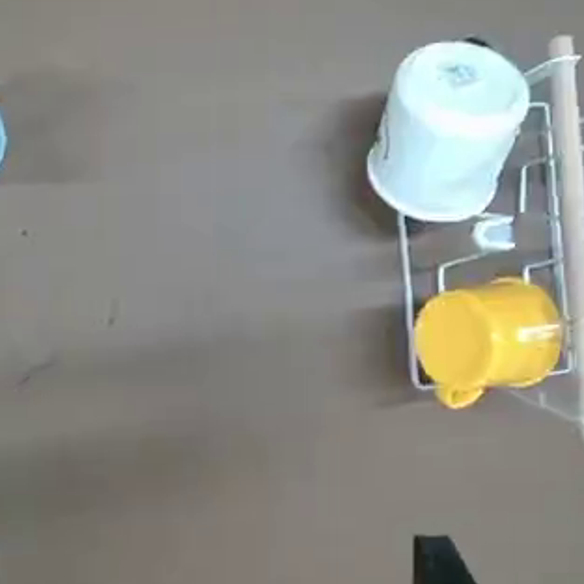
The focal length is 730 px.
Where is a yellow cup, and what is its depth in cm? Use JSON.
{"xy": [484, 336], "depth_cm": 44.5}
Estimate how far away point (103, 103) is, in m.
0.59
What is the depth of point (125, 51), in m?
0.59
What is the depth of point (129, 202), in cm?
59.8
